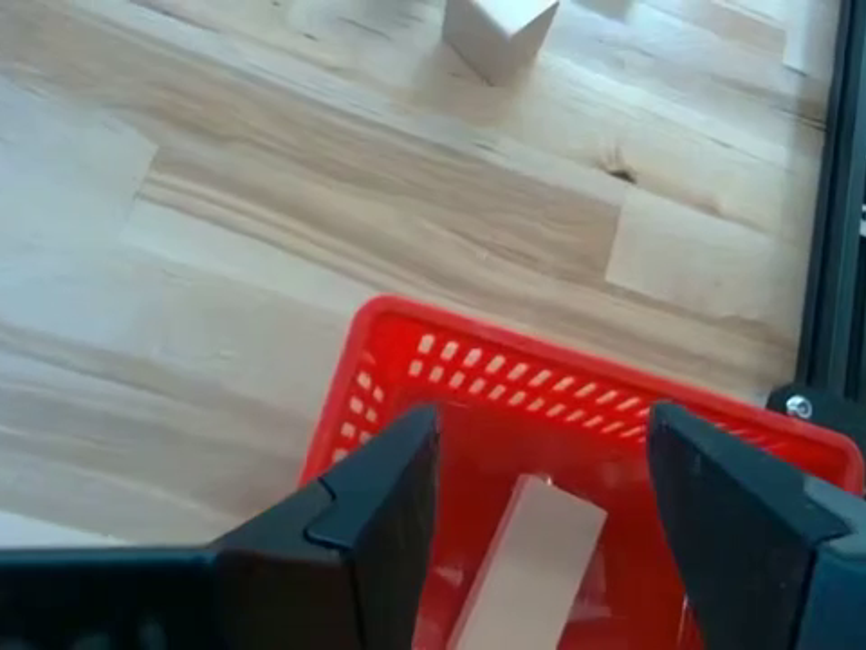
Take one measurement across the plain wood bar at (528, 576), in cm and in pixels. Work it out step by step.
Real span ~ 3.1 cm
Edges: (485, 558), (575, 596)
Span in the image = sqrt((575 - 485)**2 + (596 - 558)**2) = 98 px
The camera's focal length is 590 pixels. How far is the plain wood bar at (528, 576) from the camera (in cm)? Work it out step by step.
Depth = focal length * real span / span in the image = 590 * 3.1 / 98 = 18.7 cm
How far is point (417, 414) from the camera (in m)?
0.10
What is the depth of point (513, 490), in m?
0.20
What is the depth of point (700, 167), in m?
0.25
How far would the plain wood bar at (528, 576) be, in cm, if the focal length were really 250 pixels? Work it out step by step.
Depth = focal length * real span / span in the image = 250 * 3.1 / 98 = 7.9 cm
